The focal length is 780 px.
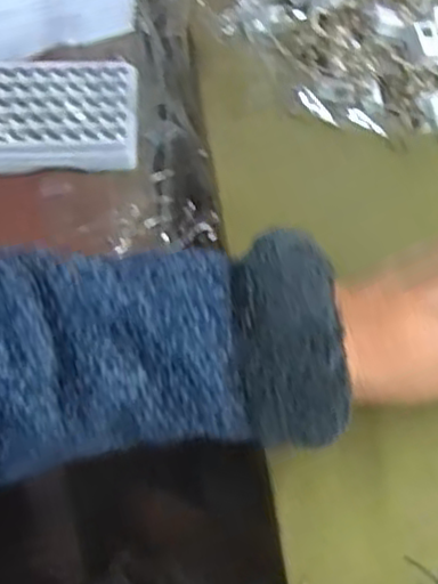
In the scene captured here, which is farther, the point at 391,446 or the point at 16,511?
the point at 16,511

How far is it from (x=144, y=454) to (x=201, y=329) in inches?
29.52

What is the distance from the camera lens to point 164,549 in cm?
106.0

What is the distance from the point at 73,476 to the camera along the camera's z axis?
3.492ft

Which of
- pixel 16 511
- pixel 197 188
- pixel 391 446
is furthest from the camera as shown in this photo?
pixel 16 511

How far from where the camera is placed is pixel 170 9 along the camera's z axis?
23.68 inches

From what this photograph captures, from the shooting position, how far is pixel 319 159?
19.39 inches

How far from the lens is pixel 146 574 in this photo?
1.067 metres

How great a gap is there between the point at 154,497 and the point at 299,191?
65.2cm

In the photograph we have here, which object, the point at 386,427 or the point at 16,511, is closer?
the point at 386,427

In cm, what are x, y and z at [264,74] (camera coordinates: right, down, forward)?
(2.9, -14.0, 49.0)

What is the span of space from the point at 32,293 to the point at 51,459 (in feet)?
0.218

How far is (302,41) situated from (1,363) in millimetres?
314

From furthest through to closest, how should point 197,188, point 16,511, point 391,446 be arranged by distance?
1. point 16,511
2. point 197,188
3. point 391,446

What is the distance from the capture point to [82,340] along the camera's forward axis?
32.4 cm

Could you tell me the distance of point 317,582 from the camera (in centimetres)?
34.4

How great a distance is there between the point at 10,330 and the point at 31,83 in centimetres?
27.5

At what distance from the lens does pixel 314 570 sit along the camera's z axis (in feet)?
1.134

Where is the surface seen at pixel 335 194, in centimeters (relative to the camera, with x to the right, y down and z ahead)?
(7.5, -6.3, 49.2)

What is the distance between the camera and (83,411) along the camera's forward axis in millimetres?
324

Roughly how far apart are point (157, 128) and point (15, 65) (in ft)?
0.368

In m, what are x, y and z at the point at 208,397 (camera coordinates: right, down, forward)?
(-0.003, 0.040, 0.323)
